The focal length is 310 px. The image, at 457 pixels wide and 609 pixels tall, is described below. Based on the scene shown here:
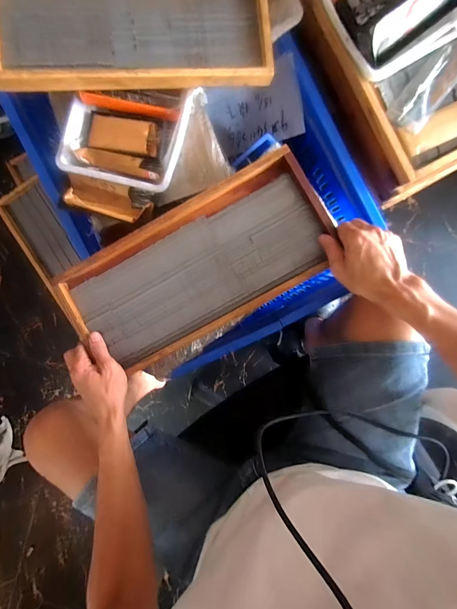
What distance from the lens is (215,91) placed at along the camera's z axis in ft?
1.999

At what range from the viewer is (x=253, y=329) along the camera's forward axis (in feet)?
2.041

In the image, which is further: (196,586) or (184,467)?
(184,467)

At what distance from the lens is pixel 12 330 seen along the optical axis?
3.327 ft

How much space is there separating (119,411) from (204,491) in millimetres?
215

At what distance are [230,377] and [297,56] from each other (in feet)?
2.807

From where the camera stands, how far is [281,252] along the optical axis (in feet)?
1.576

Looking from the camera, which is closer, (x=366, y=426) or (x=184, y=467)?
(x=366, y=426)

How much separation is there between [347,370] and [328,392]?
0.050m

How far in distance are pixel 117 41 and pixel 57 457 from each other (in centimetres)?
67.3

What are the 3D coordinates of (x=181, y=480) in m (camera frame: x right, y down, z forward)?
(-0.083, 0.300, 0.546)

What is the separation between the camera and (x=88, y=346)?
0.484 meters

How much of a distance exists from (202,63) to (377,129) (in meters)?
0.317

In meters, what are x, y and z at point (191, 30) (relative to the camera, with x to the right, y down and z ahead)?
(-0.062, -0.448, 0.467)

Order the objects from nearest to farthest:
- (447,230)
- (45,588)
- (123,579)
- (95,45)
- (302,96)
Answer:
1. (123,579)
2. (95,45)
3. (302,96)
4. (447,230)
5. (45,588)

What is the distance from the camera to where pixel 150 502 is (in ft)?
1.732

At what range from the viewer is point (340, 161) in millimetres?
573

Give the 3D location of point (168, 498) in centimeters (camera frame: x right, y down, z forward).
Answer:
(-10.4, 32.3, 53.3)

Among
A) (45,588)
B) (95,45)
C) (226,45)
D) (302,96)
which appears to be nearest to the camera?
(95,45)

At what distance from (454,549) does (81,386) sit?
0.430m

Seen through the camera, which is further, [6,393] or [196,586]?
[6,393]

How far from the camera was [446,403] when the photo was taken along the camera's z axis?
17.35 inches

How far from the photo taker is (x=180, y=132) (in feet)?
1.615
